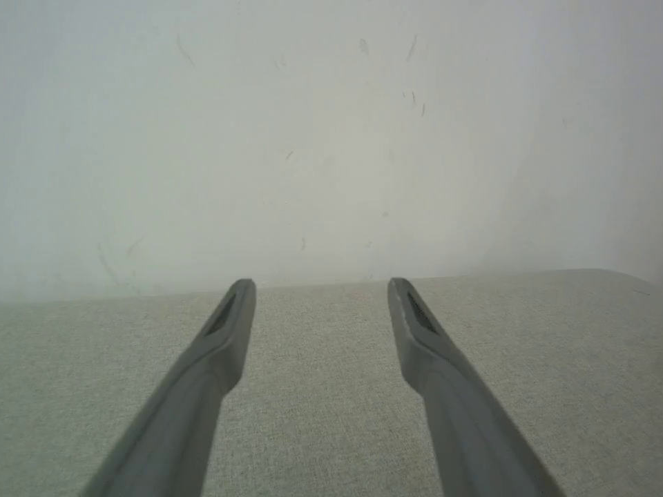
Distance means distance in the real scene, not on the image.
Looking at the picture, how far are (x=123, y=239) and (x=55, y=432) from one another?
11.92 inches

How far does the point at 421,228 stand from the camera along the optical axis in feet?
1.811

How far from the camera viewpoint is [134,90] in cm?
37.5

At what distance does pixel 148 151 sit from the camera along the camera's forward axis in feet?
1.330

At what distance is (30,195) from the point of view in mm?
393

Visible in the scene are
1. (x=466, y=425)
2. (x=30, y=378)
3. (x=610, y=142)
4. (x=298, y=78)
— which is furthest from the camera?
(x=610, y=142)

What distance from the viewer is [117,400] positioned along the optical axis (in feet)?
0.697

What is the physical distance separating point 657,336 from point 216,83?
56.8 centimetres

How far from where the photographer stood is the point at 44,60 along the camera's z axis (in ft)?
1.123

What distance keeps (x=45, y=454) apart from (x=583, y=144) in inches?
29.69

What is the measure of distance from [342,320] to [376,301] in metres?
0.058

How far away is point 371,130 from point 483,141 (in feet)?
0.595

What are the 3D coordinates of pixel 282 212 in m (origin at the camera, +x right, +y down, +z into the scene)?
(-0.069, -0.050, 0.481)

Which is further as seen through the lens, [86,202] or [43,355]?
[86,202]

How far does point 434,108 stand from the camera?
469 millimetres

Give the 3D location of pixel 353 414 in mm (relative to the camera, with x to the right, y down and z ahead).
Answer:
(14, 109, 217)

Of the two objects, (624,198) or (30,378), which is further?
(624,198)

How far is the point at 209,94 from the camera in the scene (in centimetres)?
39.5

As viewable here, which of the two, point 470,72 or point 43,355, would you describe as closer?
point 43,355

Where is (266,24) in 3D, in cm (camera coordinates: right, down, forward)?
(-7.2, -24.7, 37.8)

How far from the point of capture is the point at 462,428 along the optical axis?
0.062 metres

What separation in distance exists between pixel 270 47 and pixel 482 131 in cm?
31.8

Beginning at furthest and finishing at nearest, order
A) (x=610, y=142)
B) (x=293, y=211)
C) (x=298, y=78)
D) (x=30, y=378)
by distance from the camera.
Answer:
(x=610, y=142) > (x=293, y=211) > (x=298, y=78) > (x=30, y=378)
